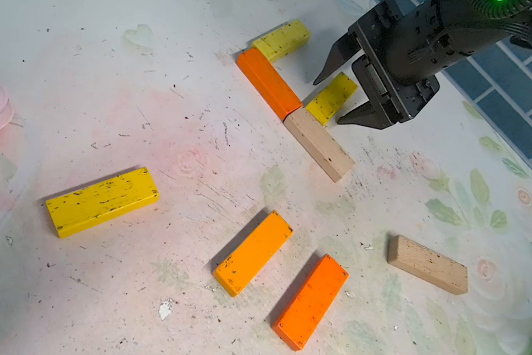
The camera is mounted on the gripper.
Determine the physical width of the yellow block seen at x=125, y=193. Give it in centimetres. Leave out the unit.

3.1

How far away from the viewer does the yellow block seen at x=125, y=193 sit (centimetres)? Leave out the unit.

30.3

